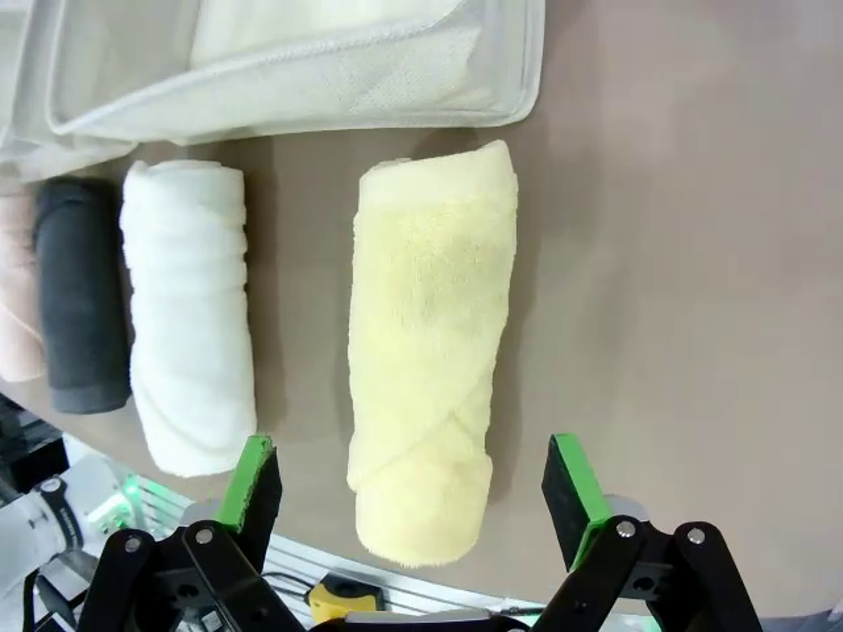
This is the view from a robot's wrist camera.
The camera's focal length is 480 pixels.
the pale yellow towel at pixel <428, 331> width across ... 7.4cm
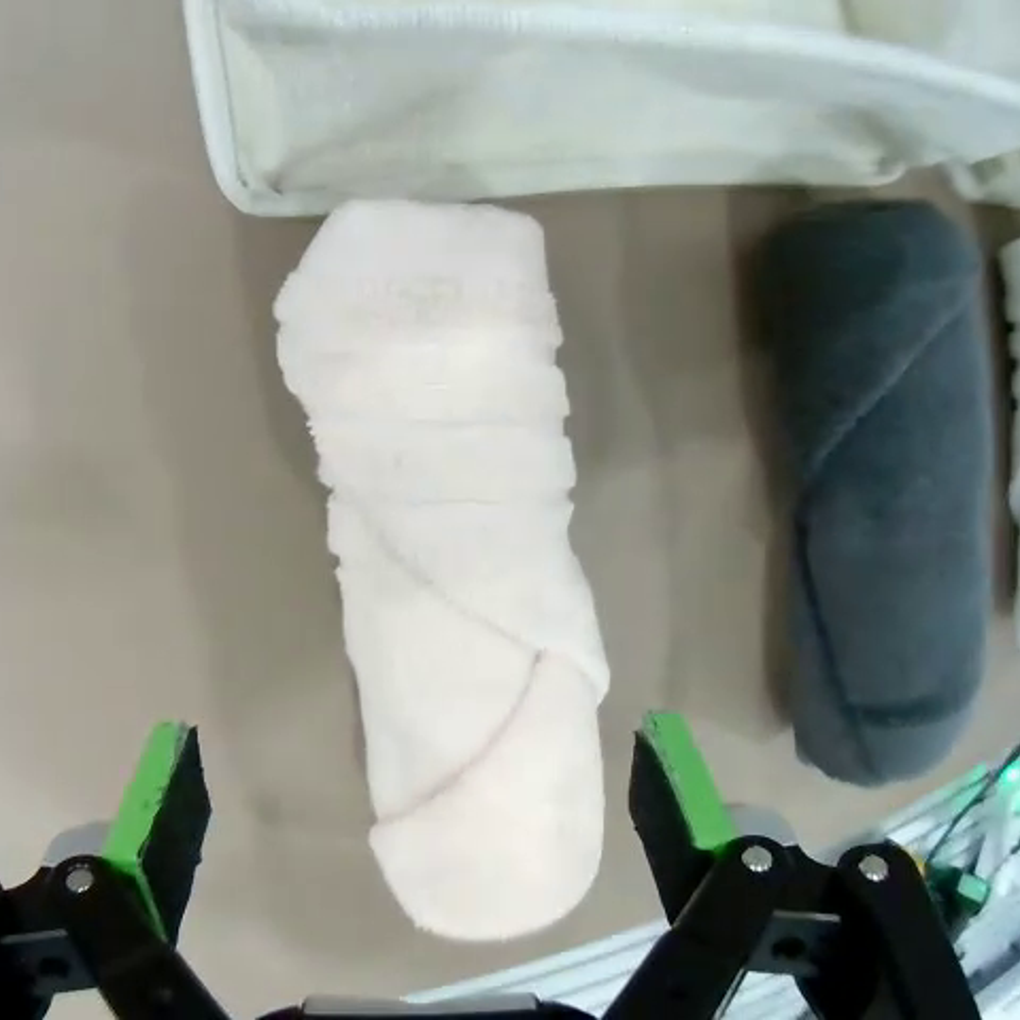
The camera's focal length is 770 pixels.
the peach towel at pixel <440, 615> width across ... 6.2cm
